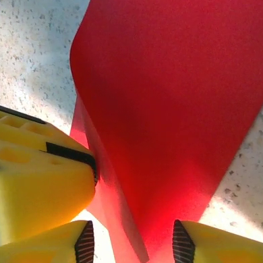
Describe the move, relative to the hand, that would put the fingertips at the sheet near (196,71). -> 23 mm right, 50 mm up and 29 mm forward
